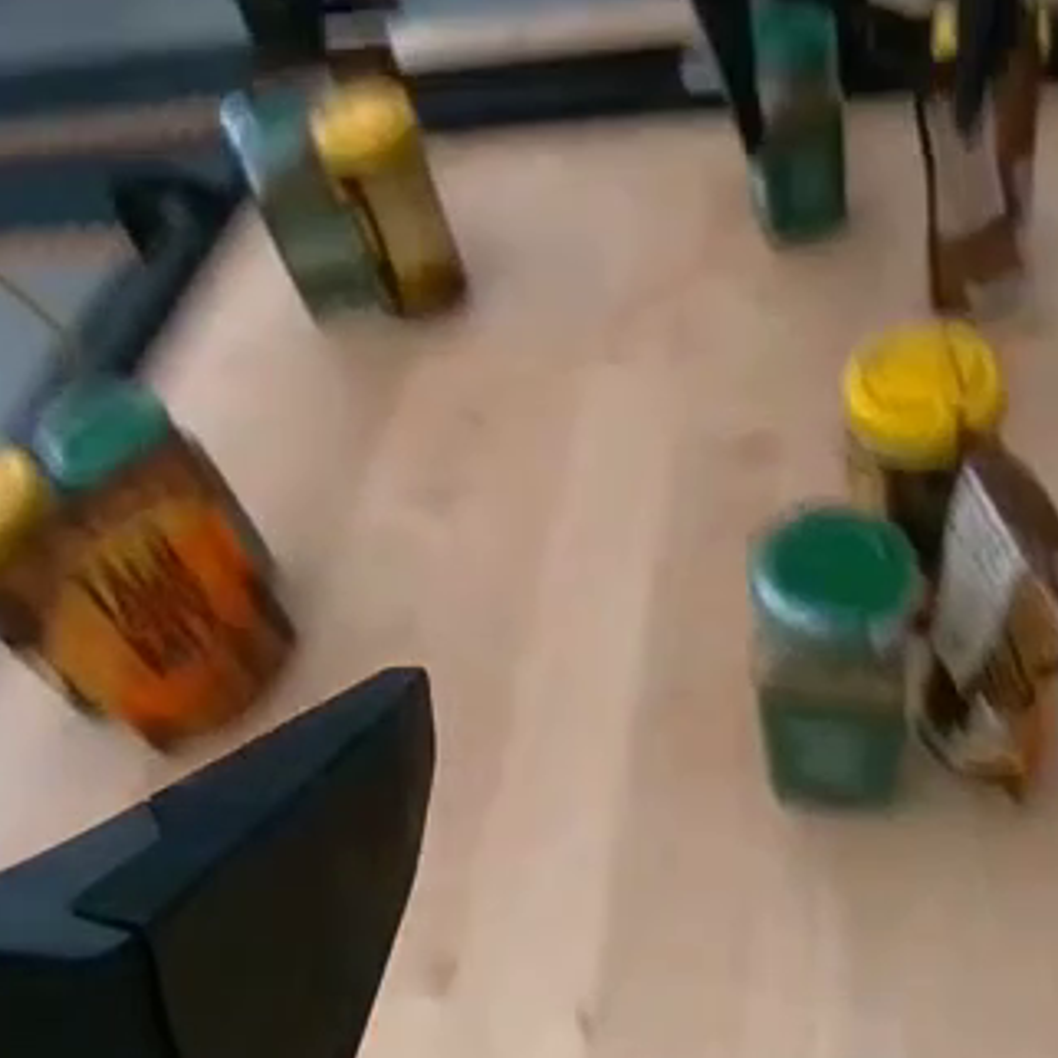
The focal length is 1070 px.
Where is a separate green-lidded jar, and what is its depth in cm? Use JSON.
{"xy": [832, 566], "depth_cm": 28.4}
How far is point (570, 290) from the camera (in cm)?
56.3
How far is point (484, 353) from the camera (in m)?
0.541
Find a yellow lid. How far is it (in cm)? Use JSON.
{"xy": [921, 372], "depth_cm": 32.5}
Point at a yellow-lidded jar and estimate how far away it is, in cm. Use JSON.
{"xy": [366, 129], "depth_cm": 49.4}
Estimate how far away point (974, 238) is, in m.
0.481
